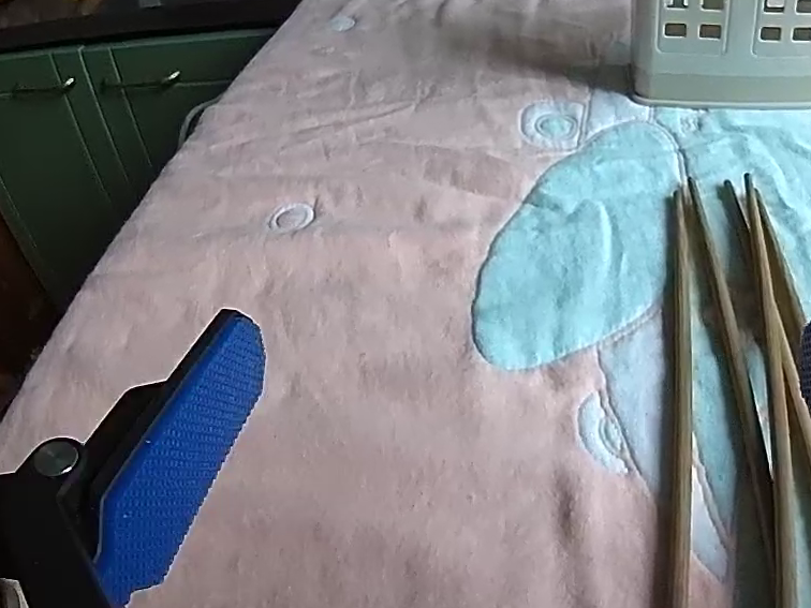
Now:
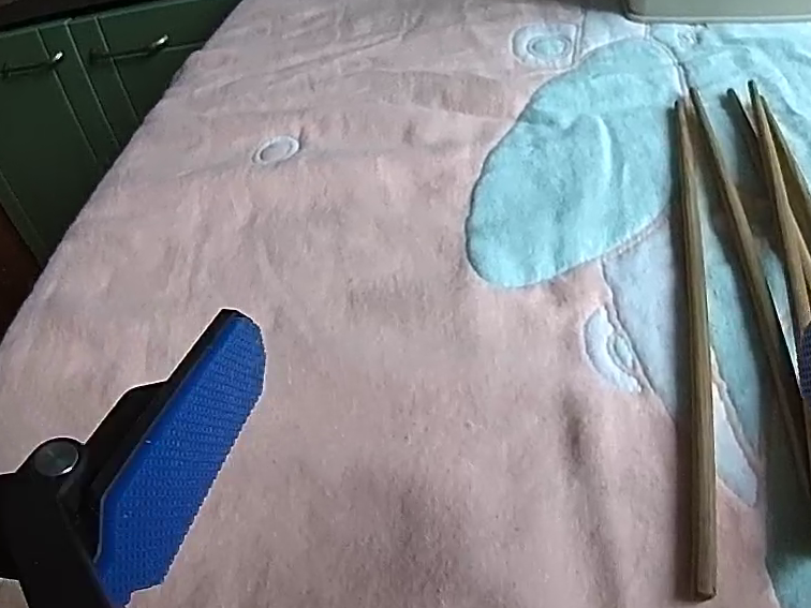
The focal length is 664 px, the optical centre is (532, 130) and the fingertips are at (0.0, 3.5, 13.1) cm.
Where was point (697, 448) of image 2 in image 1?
[675, 525]
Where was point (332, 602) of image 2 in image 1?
out of view
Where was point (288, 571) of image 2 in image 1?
out of view
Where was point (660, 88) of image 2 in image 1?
[660, 176]
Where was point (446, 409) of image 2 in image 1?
[450, 482]
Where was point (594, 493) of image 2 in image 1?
[581, 563]
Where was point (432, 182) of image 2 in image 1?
[441, 262]
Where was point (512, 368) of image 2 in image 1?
[511, 447]
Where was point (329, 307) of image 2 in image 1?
[343, 379]
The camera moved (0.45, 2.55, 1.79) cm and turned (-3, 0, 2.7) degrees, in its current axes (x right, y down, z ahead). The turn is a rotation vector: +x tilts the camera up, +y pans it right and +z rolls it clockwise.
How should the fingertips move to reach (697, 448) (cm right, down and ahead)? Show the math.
In image 1: (675, 525)
Lens distortion: too large to triangulate
Depth by eye ≈ 18.6 cm
Right of the camera ≈ 5.2 cm
Down from the camera ≈ 10.0 cm
From the fingertips = (right, down, depth) - fingertips = (5.2, 10.0, 18.6) - (0.0, 3.5, 13.1) = (5.2, 6.5, 5.5) cm
Between the fingers? no
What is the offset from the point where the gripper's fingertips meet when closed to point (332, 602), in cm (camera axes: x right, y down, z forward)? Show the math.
In image 1: out of view, so can't triangulate
Depth by eye ≈ 14.9 cm
Right of the camera ≈ -5.8 cm
Down from the camera ≈ 13.6 cm
From the fingertips = (right, down, depth) - fingertips = (-5.8, 13.6, 14.9) - (0.0, 3.5, 13.1) = (-5.8, 10.1, 1.8) cm
Between the fingers? no
